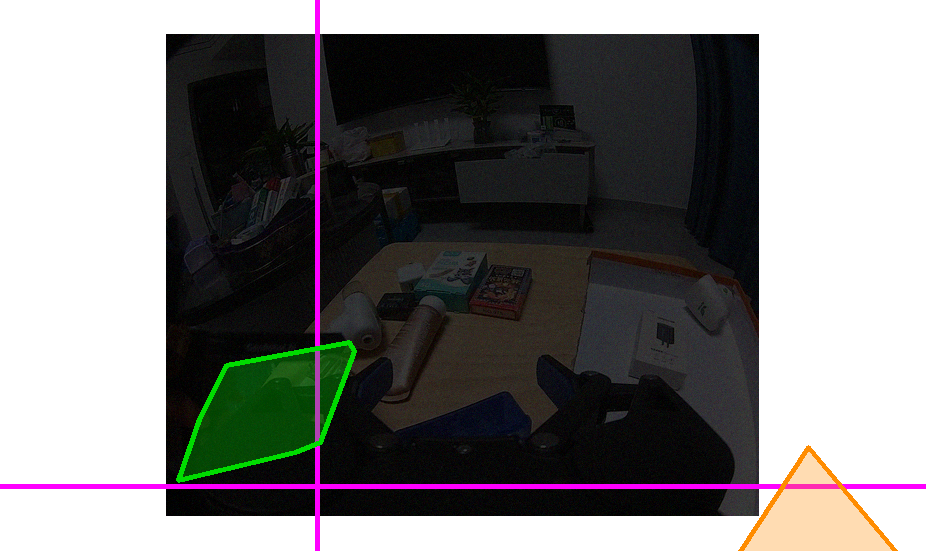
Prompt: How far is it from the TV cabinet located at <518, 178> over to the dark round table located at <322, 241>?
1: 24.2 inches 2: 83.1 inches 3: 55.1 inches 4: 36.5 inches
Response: 4: 36.5 inches

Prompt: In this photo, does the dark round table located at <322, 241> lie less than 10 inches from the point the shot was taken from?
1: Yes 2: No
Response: 2: No

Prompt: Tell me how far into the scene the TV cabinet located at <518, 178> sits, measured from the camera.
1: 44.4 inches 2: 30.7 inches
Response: 1: 44.4 inches

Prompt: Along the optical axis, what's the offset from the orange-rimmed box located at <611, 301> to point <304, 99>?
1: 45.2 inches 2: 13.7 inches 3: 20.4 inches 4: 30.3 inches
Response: 1: 45.2 inches

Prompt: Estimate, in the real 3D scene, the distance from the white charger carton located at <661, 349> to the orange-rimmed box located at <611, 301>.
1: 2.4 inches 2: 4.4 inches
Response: 2: 4.4 inches

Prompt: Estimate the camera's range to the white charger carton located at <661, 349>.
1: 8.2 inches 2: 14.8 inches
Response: 1: 8.2 inches

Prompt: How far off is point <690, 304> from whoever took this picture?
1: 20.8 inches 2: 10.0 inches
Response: 2: 10.0 inches

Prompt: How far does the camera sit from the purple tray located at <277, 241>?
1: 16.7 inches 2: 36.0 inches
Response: 1: 16.7 inches

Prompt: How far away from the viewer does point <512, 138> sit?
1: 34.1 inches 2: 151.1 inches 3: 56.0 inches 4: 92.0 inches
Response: 3: 56.0 inches

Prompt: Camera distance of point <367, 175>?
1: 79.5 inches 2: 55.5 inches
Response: 2: 55.5 inches

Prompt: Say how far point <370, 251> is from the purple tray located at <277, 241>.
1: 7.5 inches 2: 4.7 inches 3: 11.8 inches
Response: 3: 11.8 inches

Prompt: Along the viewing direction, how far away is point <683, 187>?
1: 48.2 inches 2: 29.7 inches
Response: 1: 48.2 inches

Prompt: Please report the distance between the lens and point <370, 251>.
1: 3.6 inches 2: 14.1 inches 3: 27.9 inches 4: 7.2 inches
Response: 3: 27.9 inches

